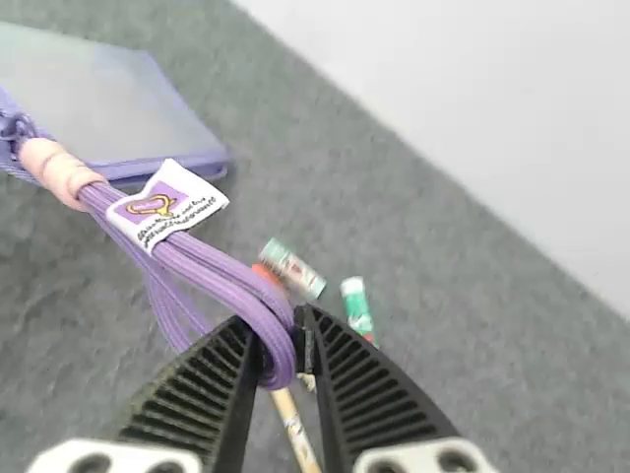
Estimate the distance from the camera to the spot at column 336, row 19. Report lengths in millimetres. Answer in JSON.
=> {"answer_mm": 470}
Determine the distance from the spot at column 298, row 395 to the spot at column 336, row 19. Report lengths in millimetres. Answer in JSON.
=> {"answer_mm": 376}
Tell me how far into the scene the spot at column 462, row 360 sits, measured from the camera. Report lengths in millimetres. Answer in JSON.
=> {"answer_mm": 418}
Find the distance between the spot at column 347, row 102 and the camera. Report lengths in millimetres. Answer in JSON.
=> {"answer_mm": 514}
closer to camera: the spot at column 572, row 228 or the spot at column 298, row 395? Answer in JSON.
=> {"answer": "spot at column 298, row 395"}
